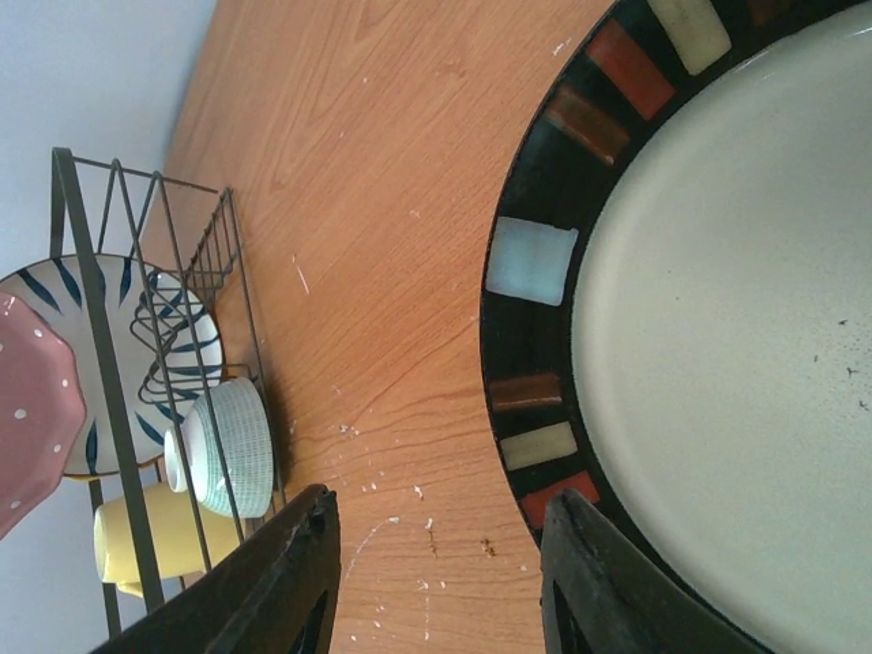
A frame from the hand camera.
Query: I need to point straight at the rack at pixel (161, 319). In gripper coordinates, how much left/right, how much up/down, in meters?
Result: Left by 0.234 m and down by 0.128 m
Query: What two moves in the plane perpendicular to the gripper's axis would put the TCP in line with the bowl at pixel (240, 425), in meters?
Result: Left by 0.148 m and down by 0.174 m
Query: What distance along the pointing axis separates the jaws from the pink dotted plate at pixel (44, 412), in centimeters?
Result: 23.4 cm
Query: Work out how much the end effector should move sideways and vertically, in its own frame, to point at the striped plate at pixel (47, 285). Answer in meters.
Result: Left by 0.306 m and down by 0.089 m
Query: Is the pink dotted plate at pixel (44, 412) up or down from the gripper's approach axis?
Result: Down
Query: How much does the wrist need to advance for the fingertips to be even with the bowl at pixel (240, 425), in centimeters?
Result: 24.0 cm
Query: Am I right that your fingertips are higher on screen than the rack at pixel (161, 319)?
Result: No
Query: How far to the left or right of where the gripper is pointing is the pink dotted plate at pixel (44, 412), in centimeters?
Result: Left by 28.7 cm
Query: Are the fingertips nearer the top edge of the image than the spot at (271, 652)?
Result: Yes
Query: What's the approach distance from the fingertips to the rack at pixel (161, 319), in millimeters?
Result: 319 mm
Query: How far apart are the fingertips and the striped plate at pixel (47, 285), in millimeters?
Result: 439 mm
